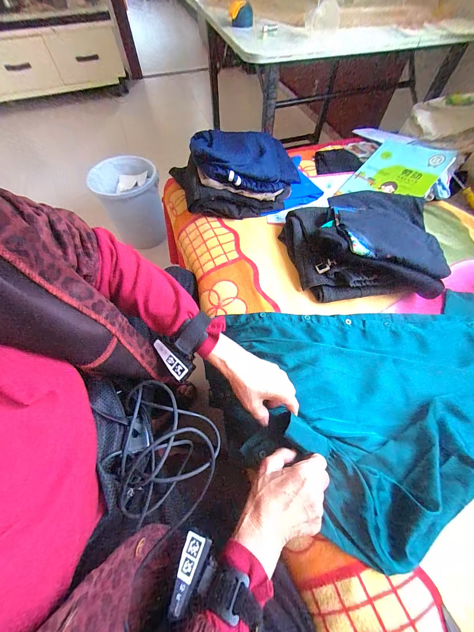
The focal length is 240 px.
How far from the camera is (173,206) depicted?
27.39 inches

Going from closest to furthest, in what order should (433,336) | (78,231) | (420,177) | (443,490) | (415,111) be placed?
(78,231)
(443,490)
(433,336)
(420,177)
(415,111)

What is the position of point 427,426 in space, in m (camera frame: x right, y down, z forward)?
(0.280, 0.163, 0.357)

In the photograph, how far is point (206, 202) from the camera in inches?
23.95

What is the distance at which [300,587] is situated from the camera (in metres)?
0.33

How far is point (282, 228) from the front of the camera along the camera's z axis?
601mm

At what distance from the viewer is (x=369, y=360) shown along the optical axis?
1.441 ft

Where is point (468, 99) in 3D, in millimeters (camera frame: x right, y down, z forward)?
(633, -591, 664)

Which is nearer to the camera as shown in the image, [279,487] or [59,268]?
[59,268]

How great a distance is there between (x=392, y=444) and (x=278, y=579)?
247 millimetres

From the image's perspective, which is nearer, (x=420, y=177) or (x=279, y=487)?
(x=279, y=487)

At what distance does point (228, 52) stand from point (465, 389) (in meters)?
1.31

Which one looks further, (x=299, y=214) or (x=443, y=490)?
(x=299, y=214)

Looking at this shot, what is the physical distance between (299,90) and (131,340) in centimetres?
92.0

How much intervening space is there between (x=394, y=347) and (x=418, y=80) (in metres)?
0.99

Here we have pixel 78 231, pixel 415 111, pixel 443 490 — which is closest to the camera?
pixel 78 231

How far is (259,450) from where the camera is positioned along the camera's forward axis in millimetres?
388

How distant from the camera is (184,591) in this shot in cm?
25.5

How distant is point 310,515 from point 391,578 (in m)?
0.14

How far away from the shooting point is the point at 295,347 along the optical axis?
445mm

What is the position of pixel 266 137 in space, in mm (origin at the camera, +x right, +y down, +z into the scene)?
(80, -488, 664)

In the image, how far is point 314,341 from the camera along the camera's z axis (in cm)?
45.3

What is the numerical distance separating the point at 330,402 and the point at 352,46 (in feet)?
2.92
